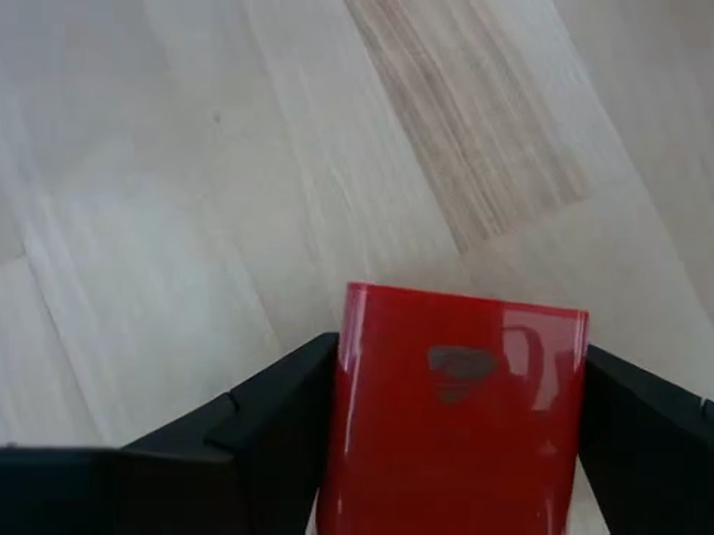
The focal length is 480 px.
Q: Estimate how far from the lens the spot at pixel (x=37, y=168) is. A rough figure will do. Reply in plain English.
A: Roughly 0.12 m from the viewpoint.
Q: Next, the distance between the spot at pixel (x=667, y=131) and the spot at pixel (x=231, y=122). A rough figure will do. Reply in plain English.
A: It's about 0.10 m.
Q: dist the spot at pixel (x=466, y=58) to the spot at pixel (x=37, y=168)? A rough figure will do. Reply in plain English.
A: Around 0.10 m.
